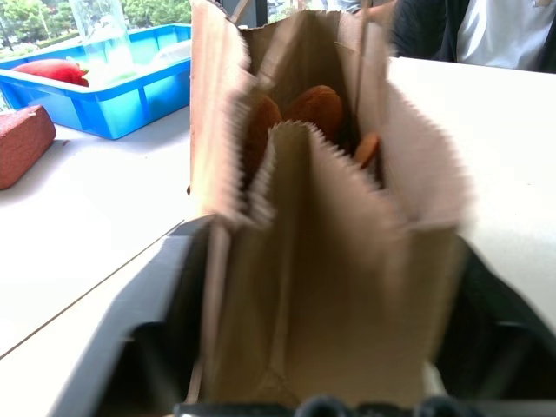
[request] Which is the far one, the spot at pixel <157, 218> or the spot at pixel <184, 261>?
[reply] the spot at pixel <157, 218>
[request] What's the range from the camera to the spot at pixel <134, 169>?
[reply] around 34.7 centimeters
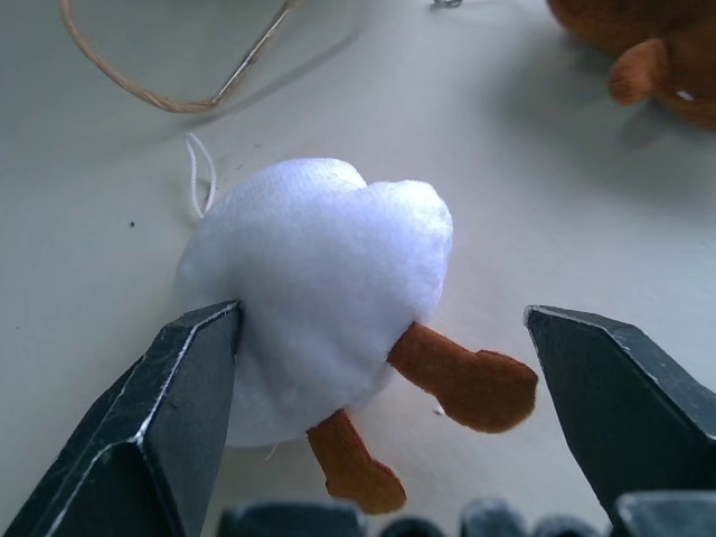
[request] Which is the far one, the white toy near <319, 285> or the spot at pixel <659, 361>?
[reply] the white toy near <319, 285>
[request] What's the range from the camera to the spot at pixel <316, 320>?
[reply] around 9.3 centimeters
